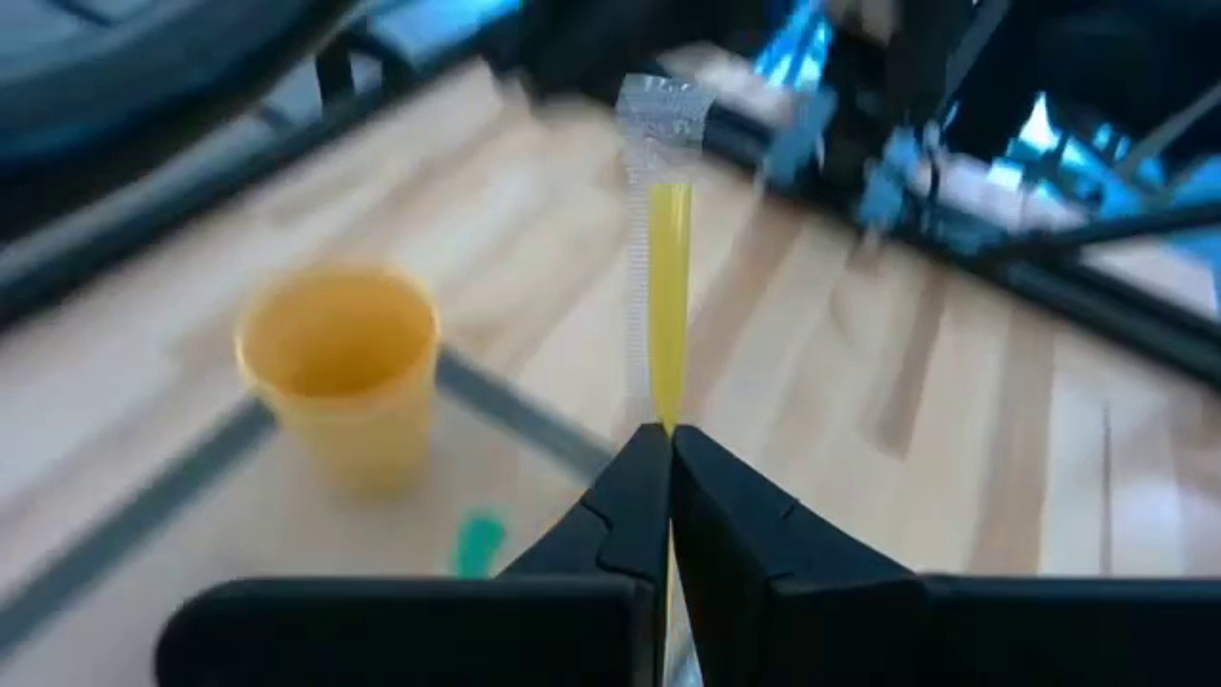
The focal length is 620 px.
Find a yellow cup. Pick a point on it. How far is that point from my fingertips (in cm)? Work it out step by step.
Where the fingertips would meet: pixel (671, 457), depth ≈ 11.0 cm
Yellow cup: pixel (340, 331), depth ≈ 30.4 cm
Ahead = object depth - fingertip depth = 30.4 - 11.0 = 19.4 cm
Right of the fingertips ≈ -14.5 cm
Down from the fingertips ≈ -2.8 cm
Total distance = √(ahead² + right² + down²) = √(19.4² + (-14.5)² + (-2.8)²) = 24.4 cm
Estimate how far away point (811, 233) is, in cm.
52.5
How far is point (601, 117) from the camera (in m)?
0.58
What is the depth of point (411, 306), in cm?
28.6
